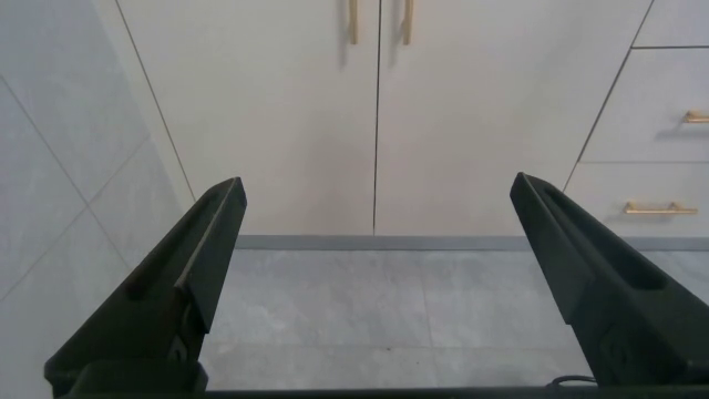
Input: need distance the double cabinet doors seen at (377, 112) to pixel (451, 26)
(Unit: mm)
Output: 188
Input: From where the camera stands, is pixel (451, 26) or the double cabinet doors seen at (377, 112) closer?
Output: pixel (451, 26)
Input: Judging from the image, how far is pixel (322, 185) from pixel (264, 211) (mm)?
Output: 166
Input: Would you say pixel (556, 111) or pixel (264, 211) is farther from the camera?
Output: pixel (264, 211)
